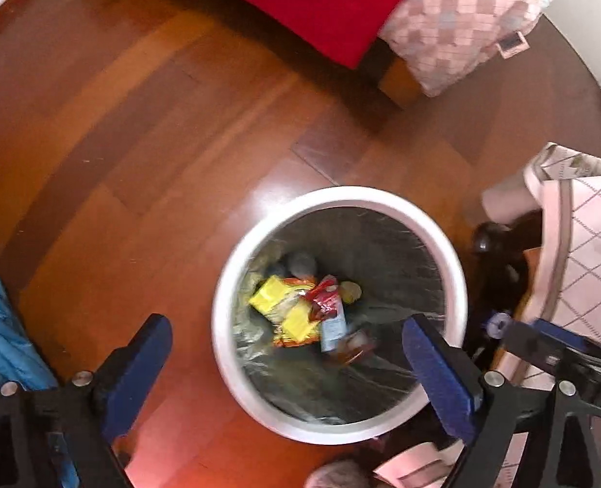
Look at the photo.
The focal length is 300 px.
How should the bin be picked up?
Grip the rim and keep it upright.
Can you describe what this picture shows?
A gripper is held over a lined round bin with some wrappers and other rubbish in it, standing on a reddish-brown wooden floor with fabrics around the edges.
Answer this for the image: the white round bin at pixel (342, 193) closer to the camera than the red wrapper at pixel (325, 298)? Reply YES or NO.
YES.
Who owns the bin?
I can't tell from the photo who owns it.
From the white round bin at pixel (342, 193), how far is the red wrapper at pixel (325, 298)?
About 19.9 cm.
